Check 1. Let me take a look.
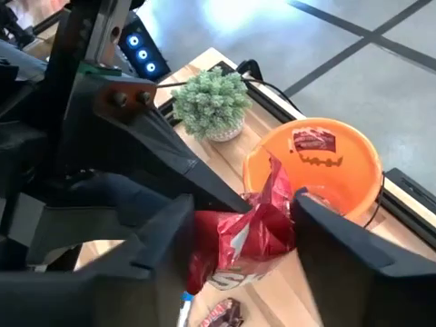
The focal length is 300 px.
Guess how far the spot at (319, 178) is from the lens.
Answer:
I'd say 48.1 cm.
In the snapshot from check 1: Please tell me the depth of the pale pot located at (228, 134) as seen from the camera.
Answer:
Looks like 59.0 cm.
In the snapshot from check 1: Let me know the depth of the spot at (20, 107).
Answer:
It's 10.5 cm away.
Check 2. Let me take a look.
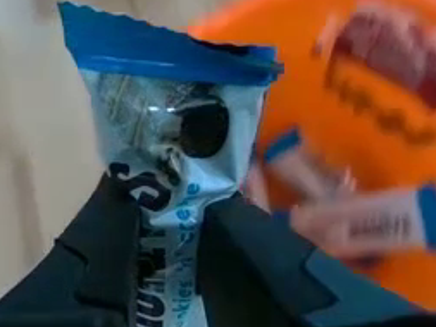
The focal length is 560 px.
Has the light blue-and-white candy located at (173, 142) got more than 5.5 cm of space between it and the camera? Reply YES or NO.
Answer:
YES
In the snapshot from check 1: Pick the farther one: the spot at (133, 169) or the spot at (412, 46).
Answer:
The spot at (412, 46) sits farther back.
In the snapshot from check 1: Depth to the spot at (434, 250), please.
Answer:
It's about 38.8 cm away.
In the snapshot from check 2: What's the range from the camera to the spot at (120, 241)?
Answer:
About 7.6 cm.
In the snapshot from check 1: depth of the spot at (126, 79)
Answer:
11.2 cm or so.
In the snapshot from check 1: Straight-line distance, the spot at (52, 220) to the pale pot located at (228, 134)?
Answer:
Approximately 49.7 cm.
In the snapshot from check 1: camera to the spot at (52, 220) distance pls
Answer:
Depth: 10.6 cm.
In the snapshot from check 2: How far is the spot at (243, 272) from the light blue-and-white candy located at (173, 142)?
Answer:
Close to 2.3 cm.
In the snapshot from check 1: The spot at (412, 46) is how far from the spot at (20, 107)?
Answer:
Estimated: 206.8 cm.
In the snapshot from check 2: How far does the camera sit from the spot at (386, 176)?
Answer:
The spot at (386, 176) sits about 33.8 cm away.
